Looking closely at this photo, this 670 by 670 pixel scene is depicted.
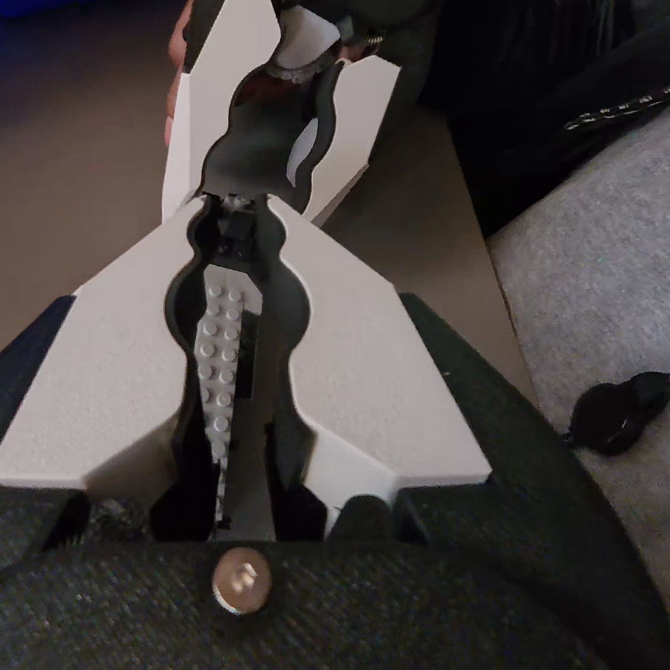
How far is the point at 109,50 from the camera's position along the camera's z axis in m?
0.22

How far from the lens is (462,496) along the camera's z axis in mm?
71

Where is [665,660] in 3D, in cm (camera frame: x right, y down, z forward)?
(3.1, 3.0, 6.2)

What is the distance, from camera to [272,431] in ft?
0.64

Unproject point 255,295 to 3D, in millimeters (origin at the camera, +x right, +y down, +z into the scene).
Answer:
(-33, -17, 185)

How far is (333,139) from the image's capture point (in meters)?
0.19

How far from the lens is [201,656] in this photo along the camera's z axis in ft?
0.16

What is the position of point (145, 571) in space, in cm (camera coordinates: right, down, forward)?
(-2.1, 2.4, 5.3)

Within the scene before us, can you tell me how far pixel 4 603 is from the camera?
0.158 ft

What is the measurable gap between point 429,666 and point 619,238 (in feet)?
0.89

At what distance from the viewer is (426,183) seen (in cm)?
31.3

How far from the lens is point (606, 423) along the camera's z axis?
0.26 metres

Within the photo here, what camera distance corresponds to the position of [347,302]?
95mm
